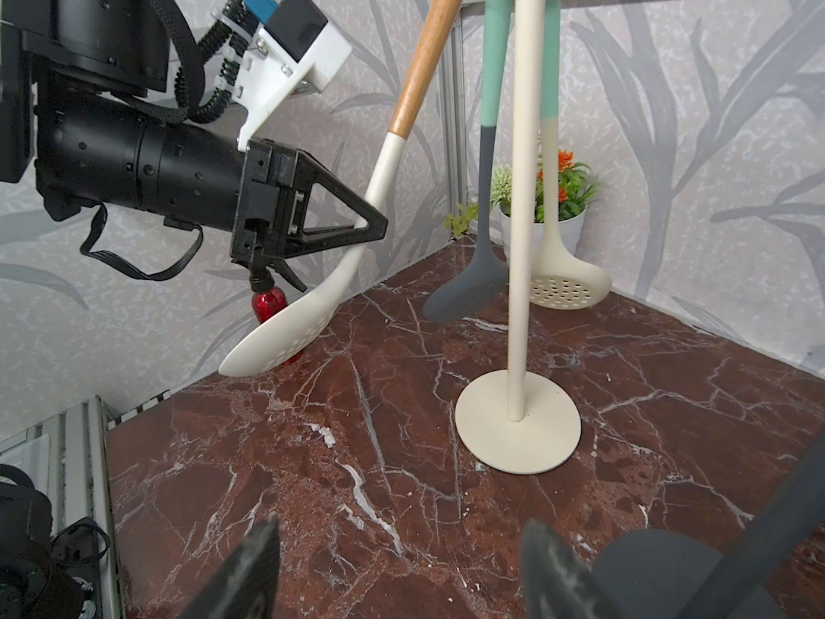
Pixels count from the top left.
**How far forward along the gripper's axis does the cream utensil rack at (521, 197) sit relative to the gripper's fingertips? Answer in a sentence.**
Looking down the gripper's axis, the fingertips are behind the cream utensil rack at (521, 197) by 265mm.

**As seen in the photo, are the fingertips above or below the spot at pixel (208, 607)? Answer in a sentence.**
In the photo, the fingertips are above the spot at pixel (208, 607).

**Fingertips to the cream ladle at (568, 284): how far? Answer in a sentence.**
The Euclidean distance from the gripper fingertips to the cream ladle at (568, 284) is 334mm.

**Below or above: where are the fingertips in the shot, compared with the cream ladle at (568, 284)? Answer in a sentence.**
In the shot, the fingertips are below the cream ladle at (568, 284).

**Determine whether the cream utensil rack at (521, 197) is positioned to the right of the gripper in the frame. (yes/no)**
yes

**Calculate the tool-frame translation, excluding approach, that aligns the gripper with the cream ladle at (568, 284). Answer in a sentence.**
Aligning the claw with the cream ladle at (568, 284) in gripper coordinates takes 160mm to the right and 62mm down.

